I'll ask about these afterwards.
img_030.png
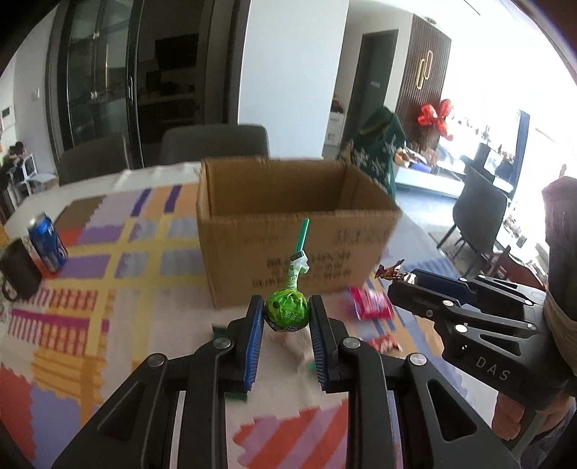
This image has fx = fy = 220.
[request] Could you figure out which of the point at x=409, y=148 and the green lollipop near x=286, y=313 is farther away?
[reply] point at x=409, y=148
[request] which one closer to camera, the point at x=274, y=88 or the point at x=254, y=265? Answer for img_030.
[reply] point at x=254, y=265
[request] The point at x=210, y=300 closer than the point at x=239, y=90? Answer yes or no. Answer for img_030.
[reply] Yes
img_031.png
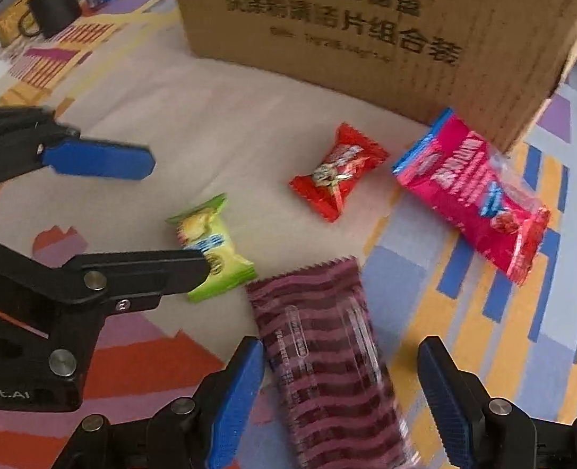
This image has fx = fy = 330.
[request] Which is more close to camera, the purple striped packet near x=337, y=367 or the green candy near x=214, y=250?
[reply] purple striped packet
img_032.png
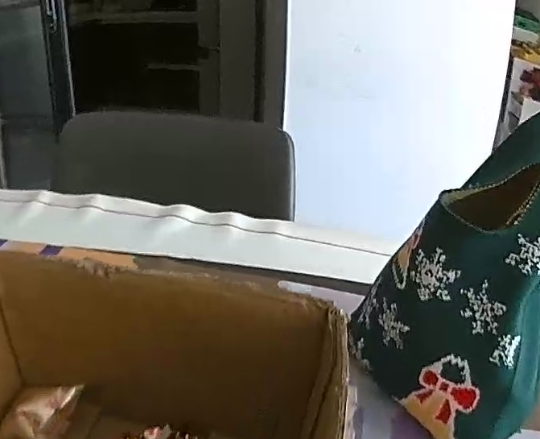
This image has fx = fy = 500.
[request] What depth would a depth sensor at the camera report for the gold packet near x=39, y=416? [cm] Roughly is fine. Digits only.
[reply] 29
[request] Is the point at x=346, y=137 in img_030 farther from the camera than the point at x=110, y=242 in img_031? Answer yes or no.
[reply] Yes
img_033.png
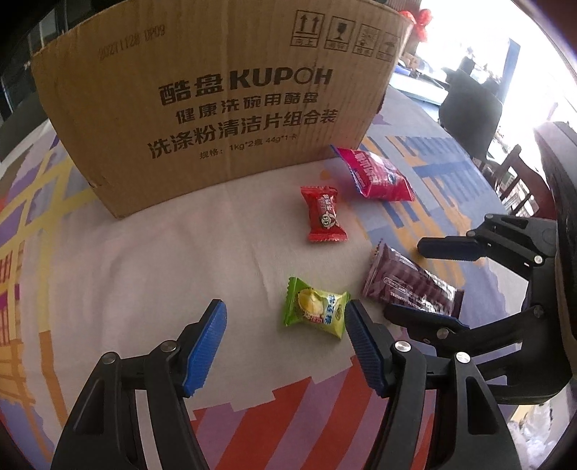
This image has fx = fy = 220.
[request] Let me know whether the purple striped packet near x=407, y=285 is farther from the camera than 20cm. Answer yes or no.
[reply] No
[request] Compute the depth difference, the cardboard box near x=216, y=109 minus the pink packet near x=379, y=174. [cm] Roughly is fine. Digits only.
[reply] -5
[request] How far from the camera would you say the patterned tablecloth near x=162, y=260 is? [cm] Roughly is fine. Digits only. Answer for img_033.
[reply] 14
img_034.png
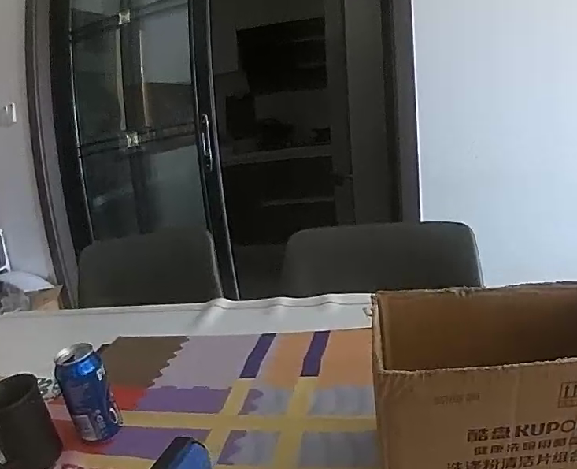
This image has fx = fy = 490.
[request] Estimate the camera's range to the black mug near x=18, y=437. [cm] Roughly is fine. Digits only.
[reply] 47
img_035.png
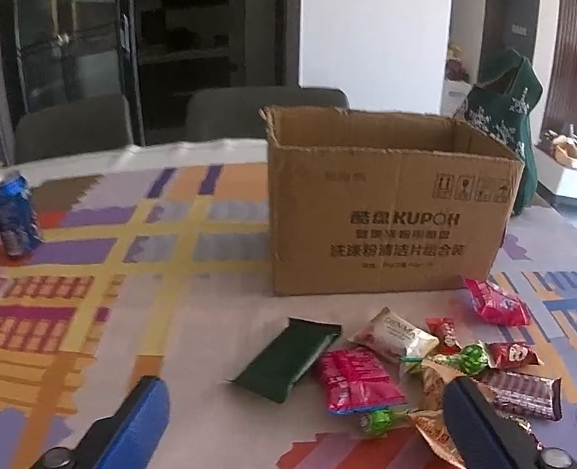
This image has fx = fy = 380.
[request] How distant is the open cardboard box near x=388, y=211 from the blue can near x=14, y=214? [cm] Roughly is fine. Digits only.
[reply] 45
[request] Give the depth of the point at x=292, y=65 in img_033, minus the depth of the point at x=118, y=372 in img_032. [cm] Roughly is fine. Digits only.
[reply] -22
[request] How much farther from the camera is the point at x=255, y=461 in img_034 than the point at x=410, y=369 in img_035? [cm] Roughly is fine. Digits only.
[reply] 18
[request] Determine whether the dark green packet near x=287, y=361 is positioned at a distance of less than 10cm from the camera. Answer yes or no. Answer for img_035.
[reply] No
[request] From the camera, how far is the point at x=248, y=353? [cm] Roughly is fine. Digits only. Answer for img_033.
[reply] 12
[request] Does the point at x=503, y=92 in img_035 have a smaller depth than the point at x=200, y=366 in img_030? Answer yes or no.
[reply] No
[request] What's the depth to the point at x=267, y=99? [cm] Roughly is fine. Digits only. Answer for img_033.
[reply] 11
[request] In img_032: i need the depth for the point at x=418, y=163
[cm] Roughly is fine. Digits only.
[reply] 138
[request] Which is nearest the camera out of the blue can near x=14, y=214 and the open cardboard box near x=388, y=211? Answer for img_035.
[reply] open cardboard box
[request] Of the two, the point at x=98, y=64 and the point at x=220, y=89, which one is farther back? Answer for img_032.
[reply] point at x=98, y=64
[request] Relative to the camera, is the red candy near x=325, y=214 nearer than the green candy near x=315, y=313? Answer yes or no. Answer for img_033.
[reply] No
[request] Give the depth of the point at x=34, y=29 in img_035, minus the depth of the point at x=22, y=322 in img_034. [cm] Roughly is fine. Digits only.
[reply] 37
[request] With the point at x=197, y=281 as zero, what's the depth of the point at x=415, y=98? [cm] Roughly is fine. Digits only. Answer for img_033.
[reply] 180
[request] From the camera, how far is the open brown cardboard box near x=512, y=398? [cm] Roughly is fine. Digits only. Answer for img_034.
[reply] 30
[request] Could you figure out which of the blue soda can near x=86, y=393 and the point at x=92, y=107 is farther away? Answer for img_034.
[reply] point at x=92, y=107
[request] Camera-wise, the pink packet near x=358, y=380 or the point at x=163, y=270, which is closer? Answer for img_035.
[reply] pink packet near x=358, y=380
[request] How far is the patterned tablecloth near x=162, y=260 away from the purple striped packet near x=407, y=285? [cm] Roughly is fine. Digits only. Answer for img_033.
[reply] 17
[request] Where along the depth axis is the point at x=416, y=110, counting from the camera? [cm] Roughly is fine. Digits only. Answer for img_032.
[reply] 131
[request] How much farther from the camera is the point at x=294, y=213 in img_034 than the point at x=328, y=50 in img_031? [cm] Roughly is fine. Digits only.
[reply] 298
